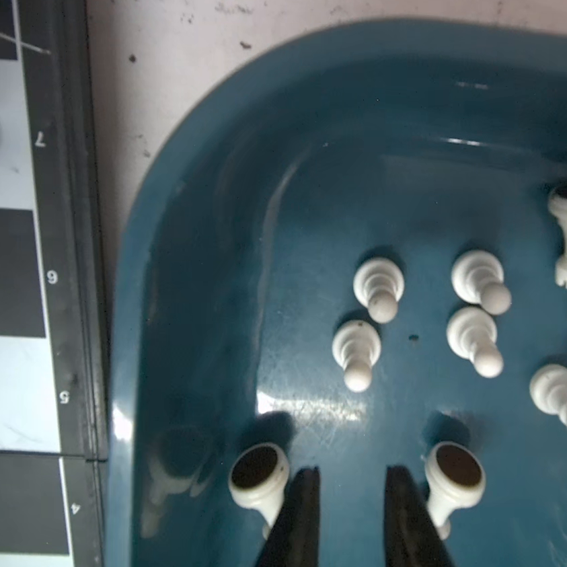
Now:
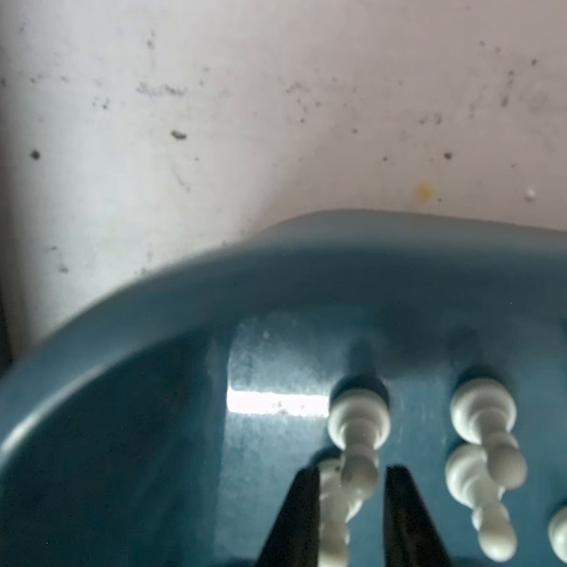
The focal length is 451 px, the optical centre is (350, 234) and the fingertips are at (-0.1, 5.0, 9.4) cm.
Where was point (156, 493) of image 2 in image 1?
[216, 327]
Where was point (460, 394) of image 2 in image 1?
[459, 261]
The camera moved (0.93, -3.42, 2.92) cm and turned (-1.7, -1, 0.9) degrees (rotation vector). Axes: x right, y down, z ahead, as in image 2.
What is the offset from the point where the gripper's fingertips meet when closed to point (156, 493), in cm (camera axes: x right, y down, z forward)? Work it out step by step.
Same point in image 1: (216, 327)
Lens distortion: small
Corrected for the turn = (216, 327) rotated by (1.7, 1, -0.9) degrees = (227, 315)
Shift in y = 315 - 493 = -178 px
Pixels from centre = 315 - 234 = 81 px
Depth = (focal length * move down - pixels from centre * move ahead) / shift = (451 * (-3.42) - 81 * 2.92) / (-178) = (-1542.42 - 236.52) / (-178) = -1778.94 / (-178) = 10.0 cm
Right of the camera ~ -4.3 cm
Down from the camera ~ 5.3 cm
Offset = (right, down, depth) - fingertips = (-4.3, 5.3, 10.0) - (-0.1, 5.0, 9.4) = (-4.2, 0.3, 0.6) cm
Between the fingers? maybe
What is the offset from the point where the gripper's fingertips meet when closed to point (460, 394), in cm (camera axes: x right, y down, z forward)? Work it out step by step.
Same point in image 1: (459, 261)
Lens distortion: small
Corrected for the turn = (459, 261) rotated by (1.7, 1, -0.9) degrees = (468, 246)
Shift in y = 246 - 394 = -148 px
Pixels from centre = 246 - 234 = 12 px
Depth = (focal length * move down - pixels from centre * move ahead) / shift = (451 * (-3.42) - 12 * 2.92) / (-148) = (-1542.42 - 35.04) / (-148) = -1577.46 / (-148) = 10.7 cm
Right of the camera ~ 2.6 cm
Down from the camera ~ 3.5 cm
Offset = (right, down, depth) - fingertips = (2.6, 3.5, 10.7) - (-0.1, 5.0, 9.4) = (2.7, -1.5, 1.3) cm
Between the fingers? no
